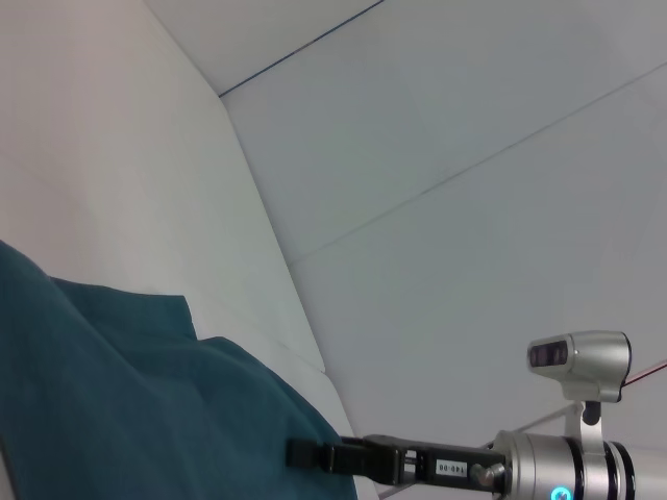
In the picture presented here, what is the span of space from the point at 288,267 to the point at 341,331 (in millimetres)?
143

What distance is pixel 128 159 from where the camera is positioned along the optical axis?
57.6 cm

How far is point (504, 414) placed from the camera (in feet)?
2.65

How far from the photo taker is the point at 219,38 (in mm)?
1048

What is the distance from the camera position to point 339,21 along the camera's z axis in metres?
1.10

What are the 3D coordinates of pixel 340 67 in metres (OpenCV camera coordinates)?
(0.024, -0.320, 1.088)

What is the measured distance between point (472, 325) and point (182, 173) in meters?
0.43

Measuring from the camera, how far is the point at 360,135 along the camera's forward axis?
102.9 centimetres

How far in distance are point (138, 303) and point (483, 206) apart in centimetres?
59.4

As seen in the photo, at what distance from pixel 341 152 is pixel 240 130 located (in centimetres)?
20.7

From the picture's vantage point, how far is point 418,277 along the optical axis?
913 millimetres

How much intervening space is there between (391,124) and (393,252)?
0.22m

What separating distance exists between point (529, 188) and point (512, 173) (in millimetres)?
35

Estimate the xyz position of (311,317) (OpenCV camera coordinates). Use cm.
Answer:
(-2.3, 9.5, 95.3)

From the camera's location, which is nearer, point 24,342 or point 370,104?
point 24,342

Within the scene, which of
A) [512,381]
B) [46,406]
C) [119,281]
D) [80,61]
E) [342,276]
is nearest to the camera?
[46,406]

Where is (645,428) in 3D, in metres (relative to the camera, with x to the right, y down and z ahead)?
(0.370, 0.203, 0.744)

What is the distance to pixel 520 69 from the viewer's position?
956 millimetres

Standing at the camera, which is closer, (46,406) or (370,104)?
(46,406)

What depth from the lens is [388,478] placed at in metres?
0.43

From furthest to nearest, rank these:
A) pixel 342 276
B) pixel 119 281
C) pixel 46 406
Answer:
pixel 342 276 > pixel 119 281 > pixel 46 406

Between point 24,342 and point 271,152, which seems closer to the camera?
point 24,342

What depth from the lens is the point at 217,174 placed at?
2.817 ft
